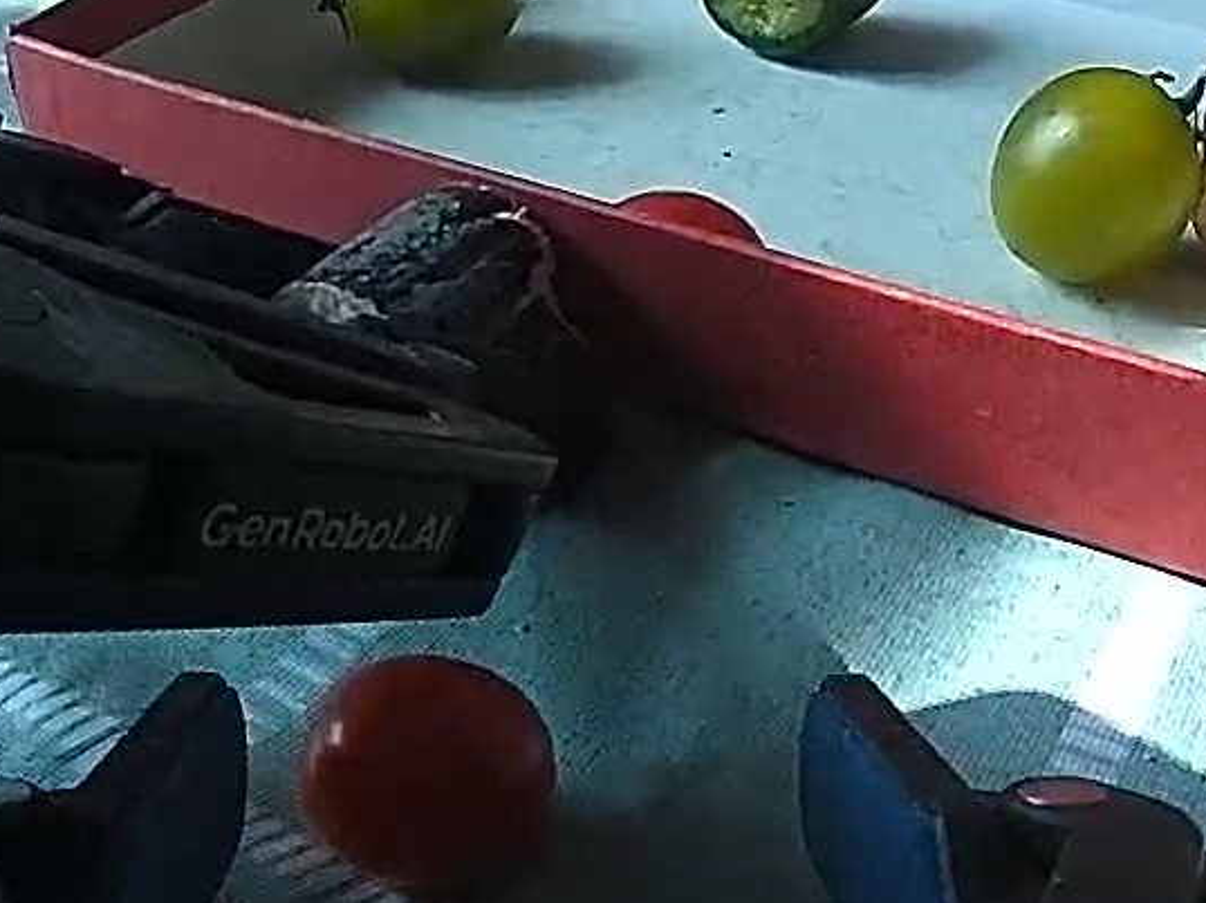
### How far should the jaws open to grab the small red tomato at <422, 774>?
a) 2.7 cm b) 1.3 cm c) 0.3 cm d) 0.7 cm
a) 2.7 cm

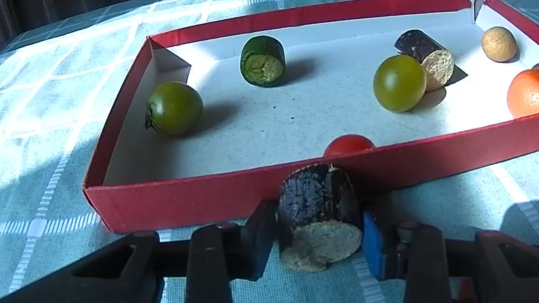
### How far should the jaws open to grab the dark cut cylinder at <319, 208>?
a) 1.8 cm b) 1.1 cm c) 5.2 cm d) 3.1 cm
d) 3.1 cm

